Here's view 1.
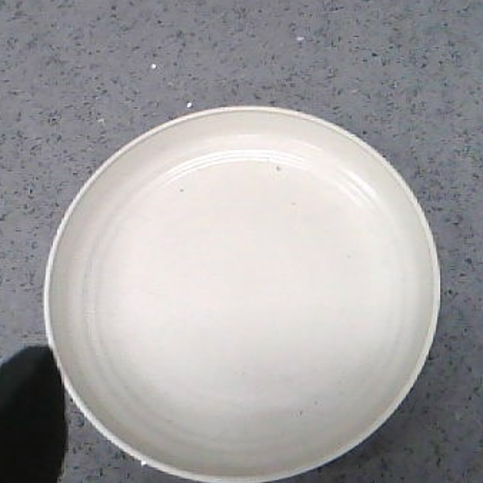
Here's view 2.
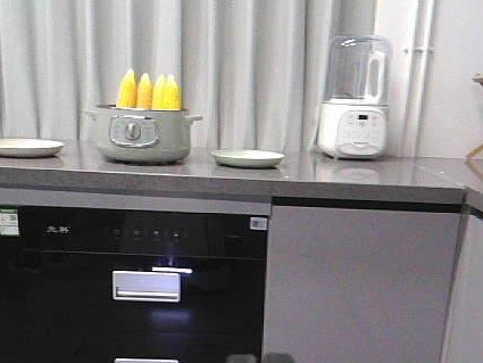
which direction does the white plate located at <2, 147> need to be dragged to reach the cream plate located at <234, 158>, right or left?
right
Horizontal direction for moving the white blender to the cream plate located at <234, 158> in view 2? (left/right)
left
